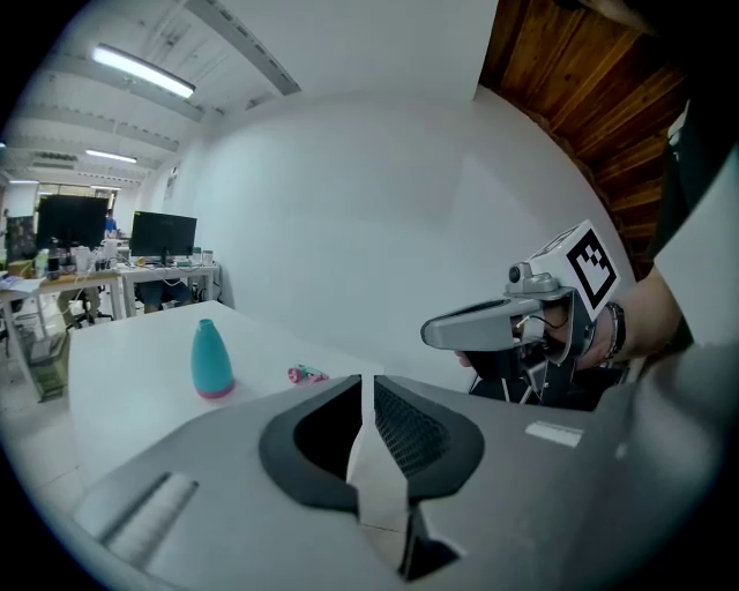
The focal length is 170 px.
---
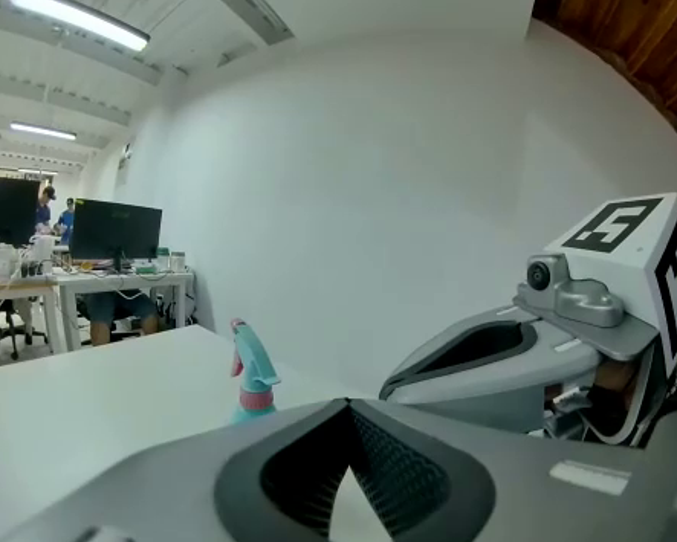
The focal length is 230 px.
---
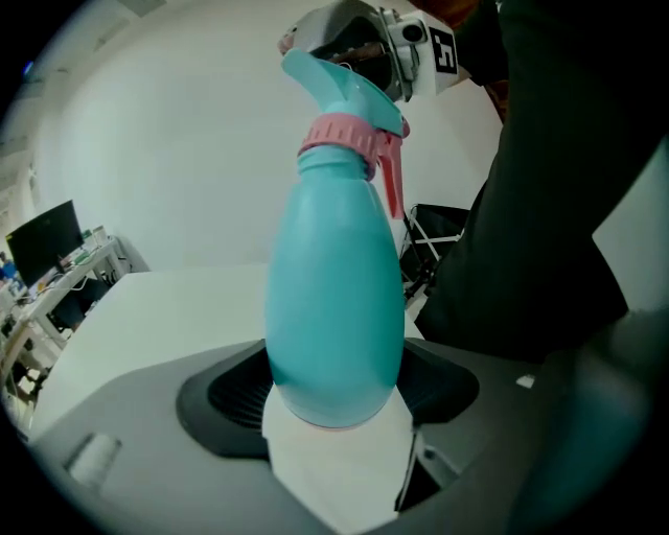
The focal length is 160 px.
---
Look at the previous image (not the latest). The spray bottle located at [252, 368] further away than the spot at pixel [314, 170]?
no

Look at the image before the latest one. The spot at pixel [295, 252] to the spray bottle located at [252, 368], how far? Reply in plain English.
It comes to 114.6 cm.

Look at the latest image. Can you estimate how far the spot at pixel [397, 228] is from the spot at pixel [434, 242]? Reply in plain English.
Approximately 32.6 cm.

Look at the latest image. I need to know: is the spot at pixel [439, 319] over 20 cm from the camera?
yes

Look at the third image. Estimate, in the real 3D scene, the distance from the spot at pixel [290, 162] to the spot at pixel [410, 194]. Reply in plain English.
It's about 84.8 cm.

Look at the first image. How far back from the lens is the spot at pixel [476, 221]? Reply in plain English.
It's roughly 93.8 cm from the lens.

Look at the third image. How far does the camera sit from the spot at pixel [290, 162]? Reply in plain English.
Close to 79.6 cm.

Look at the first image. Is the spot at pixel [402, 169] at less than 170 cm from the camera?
yes

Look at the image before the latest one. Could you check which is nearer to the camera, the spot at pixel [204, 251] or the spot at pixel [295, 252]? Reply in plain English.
The spot at pixel [295, 252] sits closer.

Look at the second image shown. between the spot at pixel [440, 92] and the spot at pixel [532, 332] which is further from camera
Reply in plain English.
It would be the spot at pixel [440, 92].

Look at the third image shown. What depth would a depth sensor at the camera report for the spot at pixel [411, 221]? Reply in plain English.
108.0 cm or so.

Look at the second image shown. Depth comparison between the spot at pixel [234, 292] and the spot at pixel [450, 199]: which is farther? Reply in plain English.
The spot at pixel [234, 292], by depth.

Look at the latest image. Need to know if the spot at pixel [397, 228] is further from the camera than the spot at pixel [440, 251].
yes

